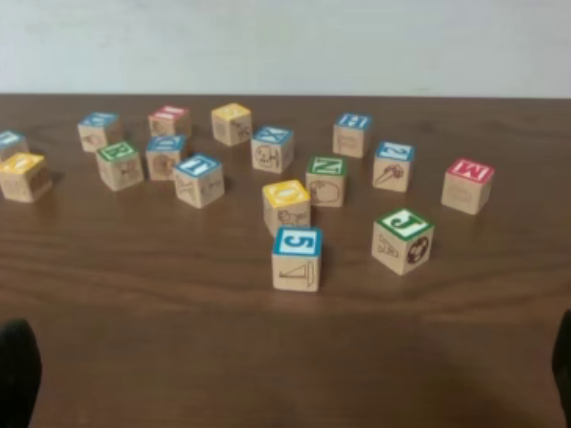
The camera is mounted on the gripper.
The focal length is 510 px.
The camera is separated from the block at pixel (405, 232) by 0.341 meters.
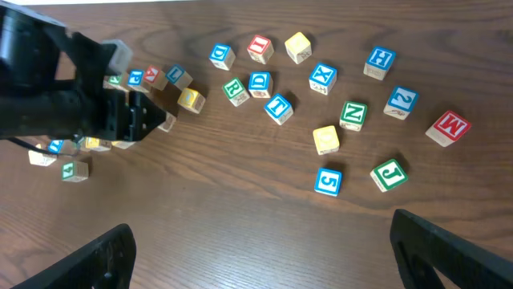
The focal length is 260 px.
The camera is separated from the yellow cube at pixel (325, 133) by 0.356 meters.
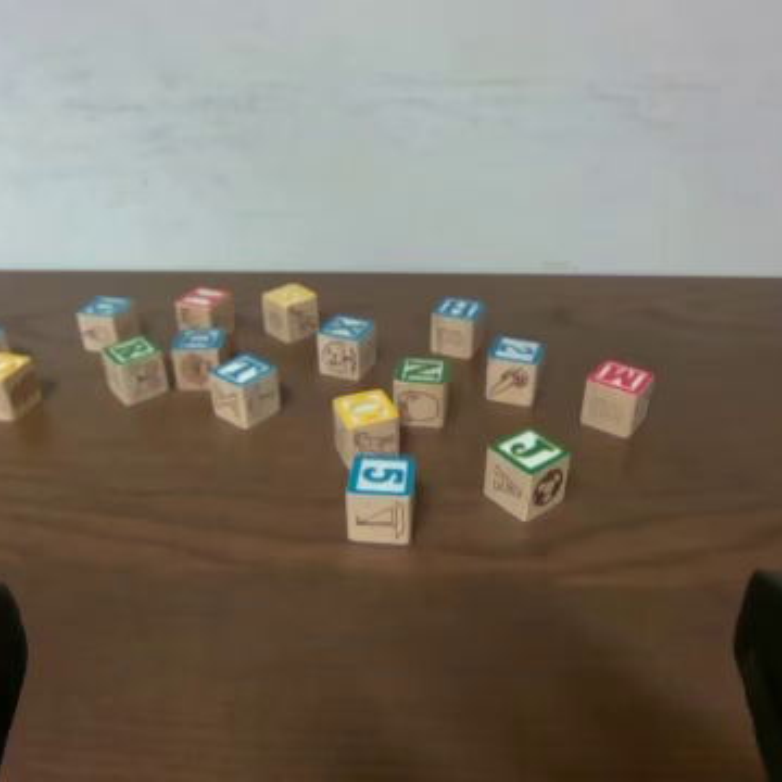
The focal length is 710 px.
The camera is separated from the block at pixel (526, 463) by 0.341 meters.
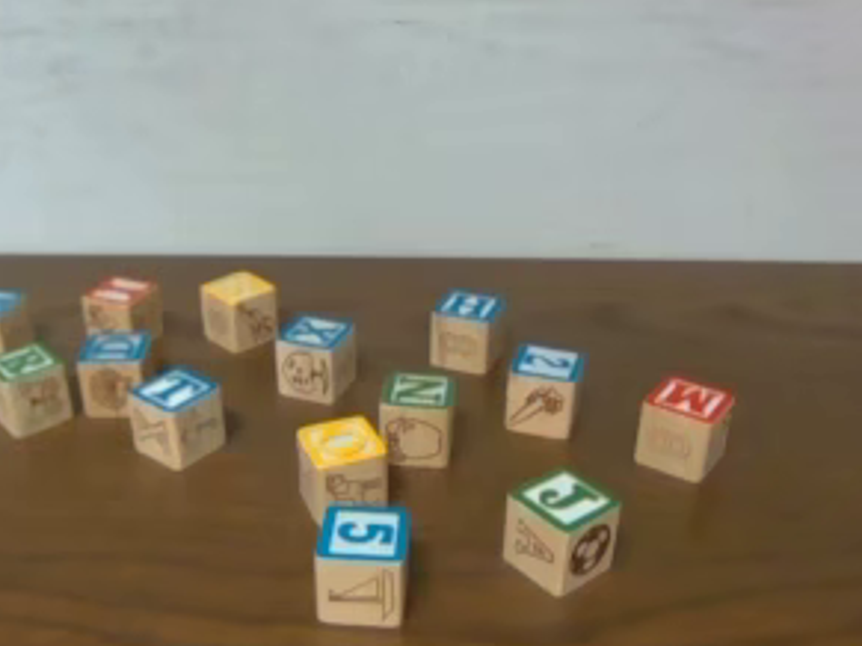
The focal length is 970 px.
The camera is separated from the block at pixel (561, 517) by 0.341 meters.
